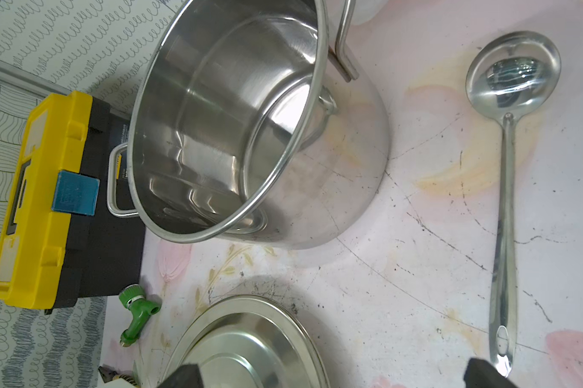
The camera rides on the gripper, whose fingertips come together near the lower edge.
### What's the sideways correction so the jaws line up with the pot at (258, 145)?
Left 11.9 cm.

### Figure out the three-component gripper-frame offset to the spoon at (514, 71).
Right 16.1 cm, up 8.0 cm, forward 21.8 cm.

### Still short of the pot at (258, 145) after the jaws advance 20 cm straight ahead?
Yes.

